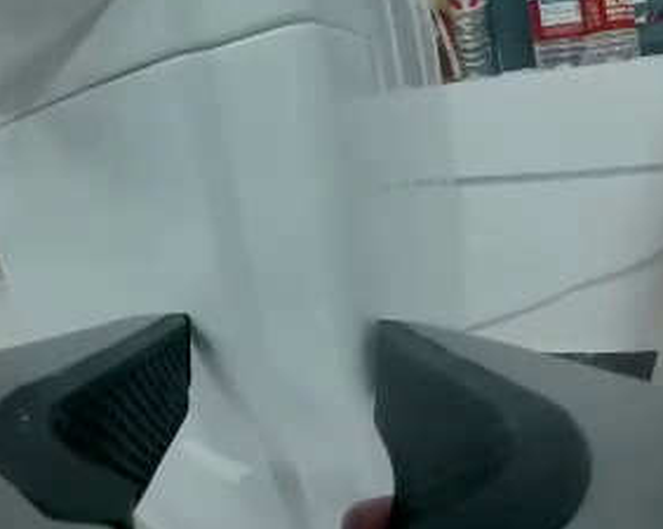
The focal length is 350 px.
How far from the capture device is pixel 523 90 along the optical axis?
28.2 centimetres

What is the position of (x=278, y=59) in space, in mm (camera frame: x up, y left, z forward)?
(46, 11, 71)

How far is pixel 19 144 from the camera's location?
113 mm

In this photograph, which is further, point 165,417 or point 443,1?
point 443,1

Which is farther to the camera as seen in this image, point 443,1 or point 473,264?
point 443,1

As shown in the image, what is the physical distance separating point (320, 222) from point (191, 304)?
0.050 metres

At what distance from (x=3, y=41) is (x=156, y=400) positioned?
14.0cm

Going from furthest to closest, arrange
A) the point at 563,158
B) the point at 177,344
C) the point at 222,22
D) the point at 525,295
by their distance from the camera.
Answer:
the point at 525,295 → the point at 563,158 → the point at 177,344 → the point at 222,22

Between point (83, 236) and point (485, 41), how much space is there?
571 mm

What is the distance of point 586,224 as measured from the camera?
308 mm

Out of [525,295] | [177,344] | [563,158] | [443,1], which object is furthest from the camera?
[443,1]

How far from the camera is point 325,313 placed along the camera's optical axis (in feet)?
0.315

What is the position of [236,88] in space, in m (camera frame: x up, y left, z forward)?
(0.042, 0.023, 0.076)

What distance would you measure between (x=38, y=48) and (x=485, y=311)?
417 millimetres

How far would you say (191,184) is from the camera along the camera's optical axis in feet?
0.297

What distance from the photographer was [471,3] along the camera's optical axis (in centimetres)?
42.3

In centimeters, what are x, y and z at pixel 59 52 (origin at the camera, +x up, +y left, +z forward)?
(6.7, 9.3, 8.5)

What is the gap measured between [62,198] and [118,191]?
3.8cm

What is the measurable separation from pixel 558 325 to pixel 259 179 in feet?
1.252

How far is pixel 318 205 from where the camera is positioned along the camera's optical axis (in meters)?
0.086

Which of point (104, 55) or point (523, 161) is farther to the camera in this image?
point (523, 161)

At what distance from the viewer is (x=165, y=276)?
107 millimetres

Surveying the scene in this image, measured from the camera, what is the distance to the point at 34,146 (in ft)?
0.361
